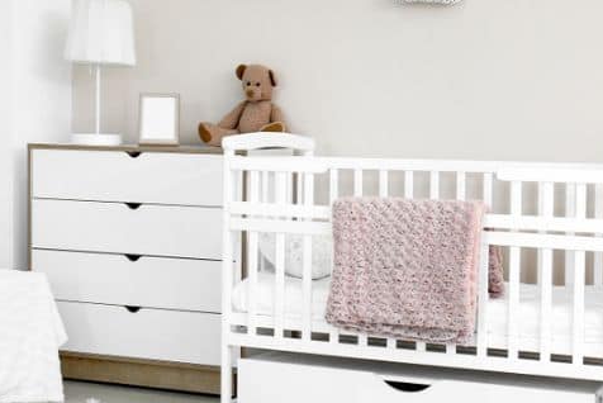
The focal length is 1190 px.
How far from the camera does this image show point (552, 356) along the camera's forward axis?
3.30 metres

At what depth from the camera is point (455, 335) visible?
3.16 meters

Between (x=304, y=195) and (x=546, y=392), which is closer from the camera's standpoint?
(x=546, y=392)

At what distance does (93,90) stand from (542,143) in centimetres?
173

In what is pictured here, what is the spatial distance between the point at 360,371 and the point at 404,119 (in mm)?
999

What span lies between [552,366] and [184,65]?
1.87 meters

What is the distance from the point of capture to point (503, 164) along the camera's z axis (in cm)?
320

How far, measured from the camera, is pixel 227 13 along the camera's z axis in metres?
4.25

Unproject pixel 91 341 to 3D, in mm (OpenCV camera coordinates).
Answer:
(-730, 488, 4115)

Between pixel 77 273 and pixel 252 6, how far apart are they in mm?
1119

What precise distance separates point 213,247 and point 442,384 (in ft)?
3.25

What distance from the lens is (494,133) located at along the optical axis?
12.7ft

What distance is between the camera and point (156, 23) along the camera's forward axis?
4.36 meters

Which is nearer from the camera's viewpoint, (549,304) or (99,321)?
(549,304)

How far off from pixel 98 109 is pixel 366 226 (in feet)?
4.65

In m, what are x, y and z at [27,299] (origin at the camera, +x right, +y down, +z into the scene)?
(-0.89, 0.32, 3.82)

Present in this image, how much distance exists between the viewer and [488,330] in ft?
10.5

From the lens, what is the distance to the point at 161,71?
4.36 meters

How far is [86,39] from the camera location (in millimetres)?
4120

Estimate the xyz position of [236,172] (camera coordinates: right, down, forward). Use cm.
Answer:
(-20, -9, 364)

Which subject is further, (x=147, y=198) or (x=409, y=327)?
(x=147, y=198)
